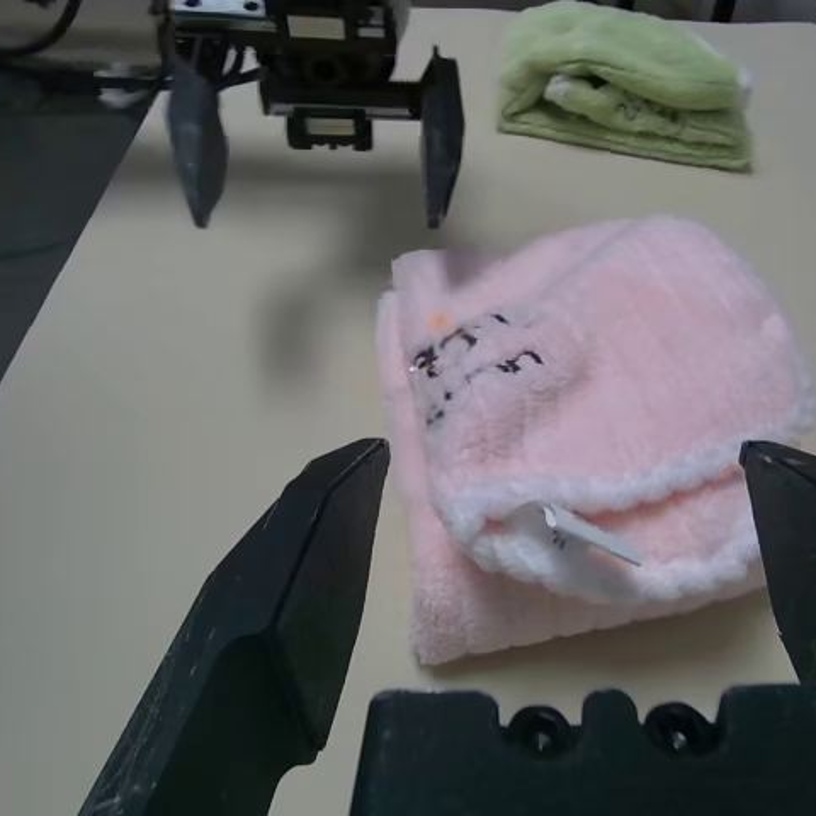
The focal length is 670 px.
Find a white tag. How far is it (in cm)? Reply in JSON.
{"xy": [553, 522], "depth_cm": 17.3}
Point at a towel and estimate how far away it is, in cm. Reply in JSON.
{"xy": [600, 77], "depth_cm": 41.3}
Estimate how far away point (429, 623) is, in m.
0.190
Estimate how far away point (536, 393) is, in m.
0.198
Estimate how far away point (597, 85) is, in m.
0.421
